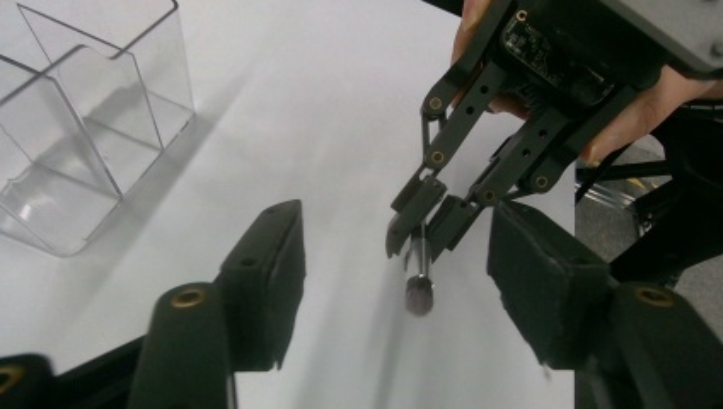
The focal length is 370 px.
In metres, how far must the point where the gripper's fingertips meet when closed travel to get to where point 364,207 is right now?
0.152

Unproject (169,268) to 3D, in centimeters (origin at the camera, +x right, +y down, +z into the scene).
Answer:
(-10.9, 3.6, 20.9)

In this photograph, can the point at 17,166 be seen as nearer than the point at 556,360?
No

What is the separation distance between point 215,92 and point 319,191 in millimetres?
113

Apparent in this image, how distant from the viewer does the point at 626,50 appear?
0.430ft

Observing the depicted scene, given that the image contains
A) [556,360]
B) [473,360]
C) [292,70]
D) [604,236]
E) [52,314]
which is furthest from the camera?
[604,236]

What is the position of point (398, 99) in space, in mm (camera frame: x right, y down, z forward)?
(33, -94, 332)

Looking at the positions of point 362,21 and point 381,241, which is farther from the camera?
point 362,21

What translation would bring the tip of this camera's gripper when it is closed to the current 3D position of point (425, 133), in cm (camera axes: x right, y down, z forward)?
(1.9, -3.9, 5.1)

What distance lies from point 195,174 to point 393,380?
7.02 inches

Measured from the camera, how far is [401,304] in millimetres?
235

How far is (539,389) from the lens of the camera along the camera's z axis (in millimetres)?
231

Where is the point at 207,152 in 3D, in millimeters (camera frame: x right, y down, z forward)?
(-106, -36, 253)

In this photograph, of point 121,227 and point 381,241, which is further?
point 381,241

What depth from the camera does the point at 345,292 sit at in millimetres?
230

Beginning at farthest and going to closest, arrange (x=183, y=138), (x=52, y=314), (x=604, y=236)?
(x=604, y=236) > (x=183, y=138) > (x=52, y=314)

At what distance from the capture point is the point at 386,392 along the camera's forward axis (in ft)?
0.678

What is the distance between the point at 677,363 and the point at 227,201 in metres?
0.231

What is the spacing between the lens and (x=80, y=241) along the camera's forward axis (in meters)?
0.201

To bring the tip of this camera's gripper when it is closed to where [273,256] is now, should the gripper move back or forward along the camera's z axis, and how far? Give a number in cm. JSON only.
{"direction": "back", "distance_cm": 4.0}

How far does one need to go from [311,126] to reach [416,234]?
16.0 centimetres

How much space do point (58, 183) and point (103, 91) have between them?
4.7 cm

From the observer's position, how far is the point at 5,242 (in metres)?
0.194

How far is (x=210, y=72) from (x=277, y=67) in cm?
5.4

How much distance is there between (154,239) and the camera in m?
0.215

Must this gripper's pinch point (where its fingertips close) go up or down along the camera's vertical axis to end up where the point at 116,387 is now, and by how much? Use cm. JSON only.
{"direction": "down", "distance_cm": 2.2}

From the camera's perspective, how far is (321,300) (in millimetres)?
223
